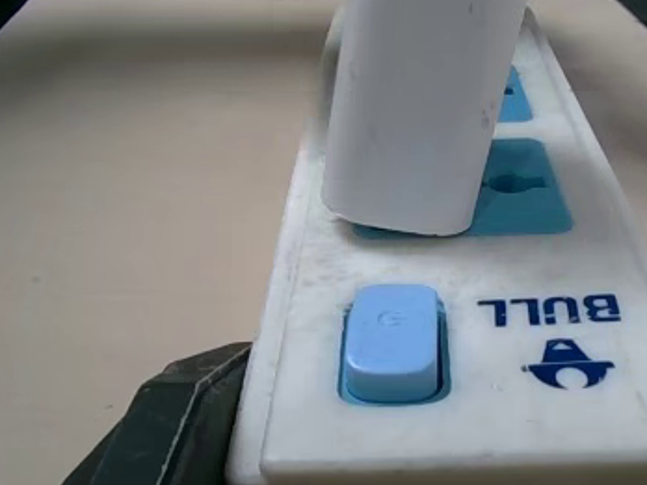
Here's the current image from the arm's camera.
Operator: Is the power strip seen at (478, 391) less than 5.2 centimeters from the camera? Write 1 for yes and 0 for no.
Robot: 0
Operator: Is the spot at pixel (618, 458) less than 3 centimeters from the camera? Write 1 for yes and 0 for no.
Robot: 0
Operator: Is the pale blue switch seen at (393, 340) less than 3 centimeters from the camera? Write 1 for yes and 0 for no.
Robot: 0
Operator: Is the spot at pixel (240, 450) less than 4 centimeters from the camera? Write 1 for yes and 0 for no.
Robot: 0
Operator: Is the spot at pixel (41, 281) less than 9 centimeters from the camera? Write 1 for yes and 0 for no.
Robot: 0
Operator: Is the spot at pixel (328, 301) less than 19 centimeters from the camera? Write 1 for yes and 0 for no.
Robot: 1
